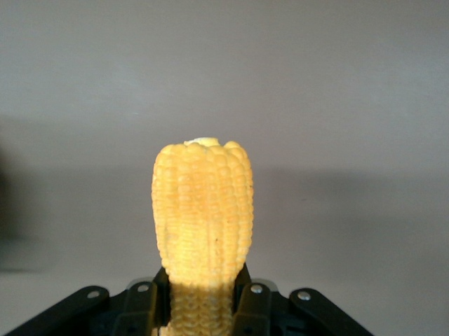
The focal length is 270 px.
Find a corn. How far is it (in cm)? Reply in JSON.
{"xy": [201, 188], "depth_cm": 11.7}
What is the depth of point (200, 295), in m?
0.121
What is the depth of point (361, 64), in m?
0.366
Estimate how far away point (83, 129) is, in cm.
39.9
